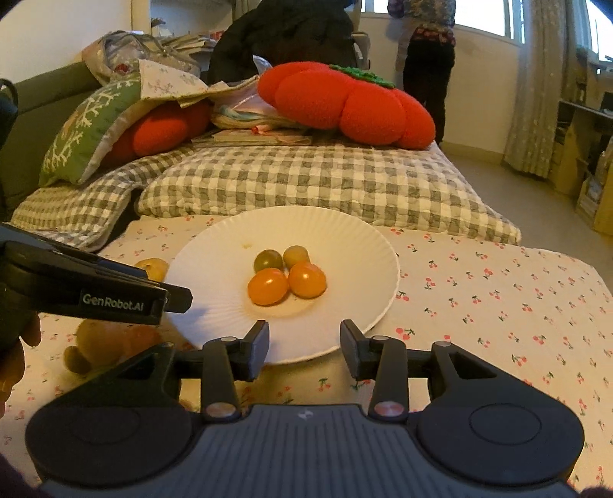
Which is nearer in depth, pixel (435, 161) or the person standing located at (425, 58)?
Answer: Comparing pixel (435, 161) with the person standing located at (425, 58), the nearer to the camera is pixel (435, 161).
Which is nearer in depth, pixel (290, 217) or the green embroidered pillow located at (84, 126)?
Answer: Comparing pixel (290, 217) with the green embroidered pillow located at (84, 126), the nearer to the camera is pixel (290, 217).
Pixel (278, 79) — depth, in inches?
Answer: From the viewpoint of this photo, pixel (278, 79) is 18.1 in away.
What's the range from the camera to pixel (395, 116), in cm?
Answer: The range from the camera to pixel (395, 116) is 42.0 cm.
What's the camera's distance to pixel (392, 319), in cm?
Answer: In camera coordinates, pixel (392, 319) has a depth of 25.1 cm.
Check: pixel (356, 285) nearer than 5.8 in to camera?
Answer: no
